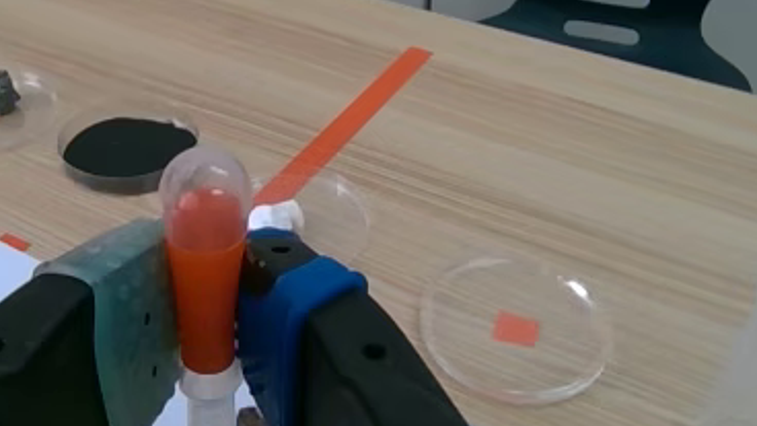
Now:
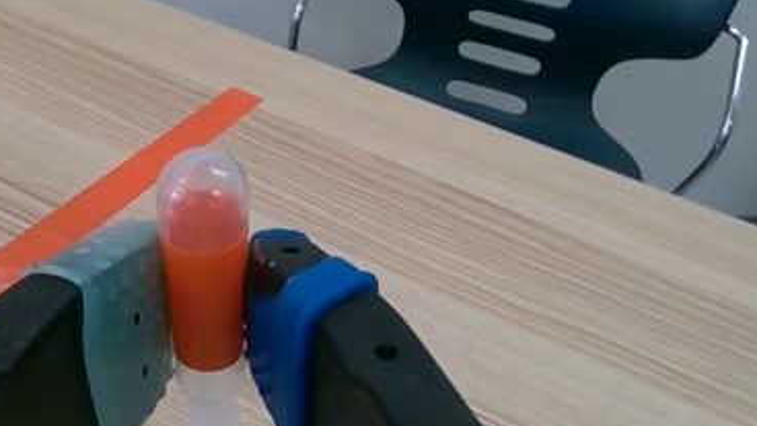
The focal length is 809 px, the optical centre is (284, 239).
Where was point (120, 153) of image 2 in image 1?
[348, 96]
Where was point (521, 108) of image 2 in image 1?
[634, 39]
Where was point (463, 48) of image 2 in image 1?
out of view
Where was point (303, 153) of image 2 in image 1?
[467, 85]
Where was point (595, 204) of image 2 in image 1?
[678, 101]
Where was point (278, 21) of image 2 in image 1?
out of view
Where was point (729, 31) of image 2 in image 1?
out of view
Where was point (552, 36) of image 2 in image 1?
out of view
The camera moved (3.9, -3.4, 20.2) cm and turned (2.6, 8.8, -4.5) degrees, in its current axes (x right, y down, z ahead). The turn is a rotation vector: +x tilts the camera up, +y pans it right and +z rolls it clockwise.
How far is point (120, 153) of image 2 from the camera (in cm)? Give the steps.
In image 1: (348, 96)
Lens distortion: small
With the camera's turn undone = (348, 96) rotated by (-2.6, -8.8, 4.5) degrees = (233, 134)
Shift in x = 233 - 120 = 113 px
Pixels from centre = 233 - 284 = -51 px
Depth = (focal length · move right - pixels from centre · move ahead) / shift = (809 · 3.9 - (-51) · 20.2) / 113 = (3155.1 - (-1030.2)) / 113 = 4185.3 / 113 = 37.0 cm
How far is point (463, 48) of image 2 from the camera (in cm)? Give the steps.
In image 1: out of view, so can't triangulate
Estimated depth ≈ 105.9 cm
